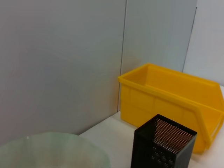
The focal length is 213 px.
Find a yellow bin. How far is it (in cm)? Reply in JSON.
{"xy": [168, 91], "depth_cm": 57.2}
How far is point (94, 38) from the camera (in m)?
0.431
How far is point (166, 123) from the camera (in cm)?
37.0
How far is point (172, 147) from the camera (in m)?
0.375
